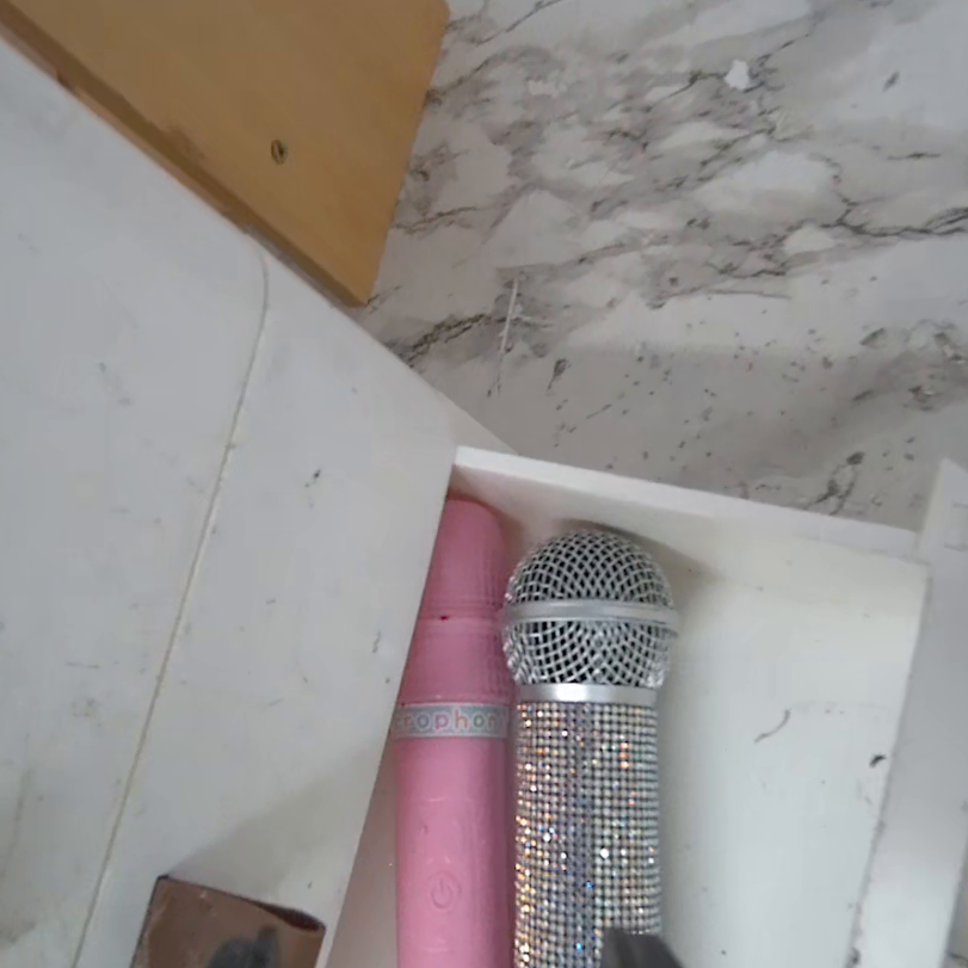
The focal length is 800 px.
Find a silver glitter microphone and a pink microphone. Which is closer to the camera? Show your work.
Silver glitter microphone: at (589, 764), depth ≈ 21.2 cm
Pink microphone: at (450, 764), depth ≈ 23.8 cm
Compare the depths: 21.2 < 23.8
Answer: silver glitter microphone
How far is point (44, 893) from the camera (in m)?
0.143
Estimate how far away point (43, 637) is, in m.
0.138
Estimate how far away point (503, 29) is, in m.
0.369
